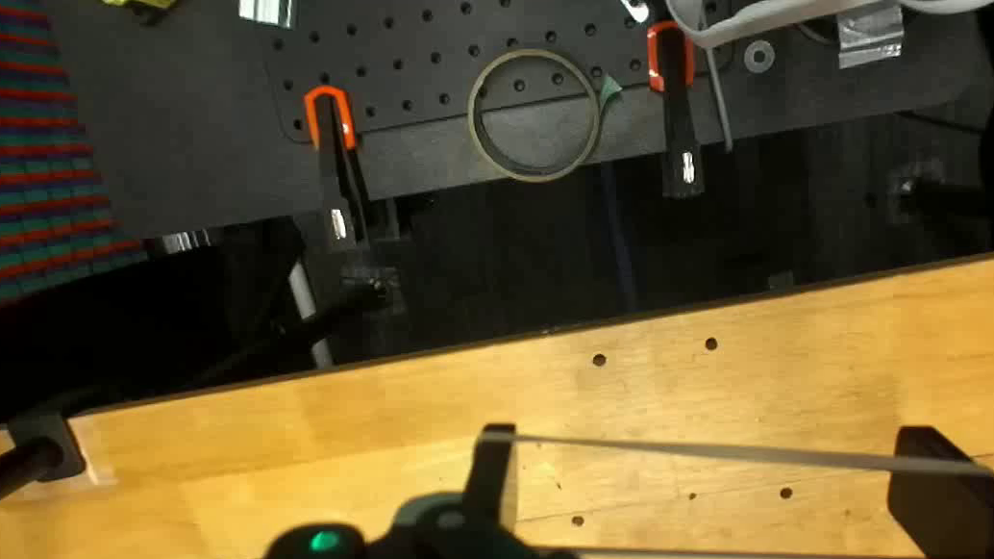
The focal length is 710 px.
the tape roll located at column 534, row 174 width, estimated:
3.8 inches
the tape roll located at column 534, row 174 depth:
20.2 inches
